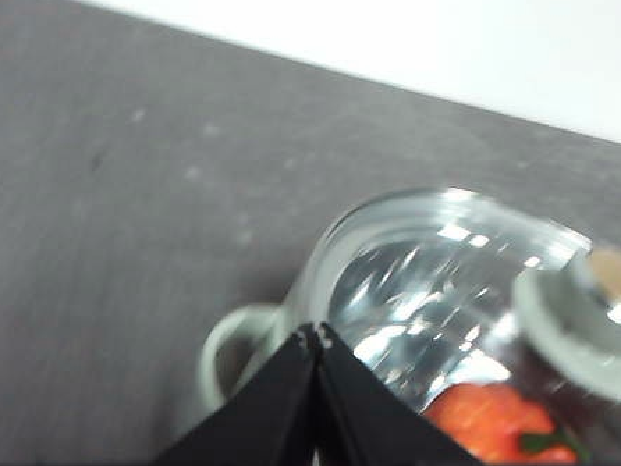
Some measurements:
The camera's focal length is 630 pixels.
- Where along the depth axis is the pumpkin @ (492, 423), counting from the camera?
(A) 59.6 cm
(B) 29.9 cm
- B
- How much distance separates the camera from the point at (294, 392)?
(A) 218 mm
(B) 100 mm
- B
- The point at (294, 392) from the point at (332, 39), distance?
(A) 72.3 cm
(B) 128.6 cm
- A
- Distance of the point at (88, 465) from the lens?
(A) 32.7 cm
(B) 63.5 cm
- A
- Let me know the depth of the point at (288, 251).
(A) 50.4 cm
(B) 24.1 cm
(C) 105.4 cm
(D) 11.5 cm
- A
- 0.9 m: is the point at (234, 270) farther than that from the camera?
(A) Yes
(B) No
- B
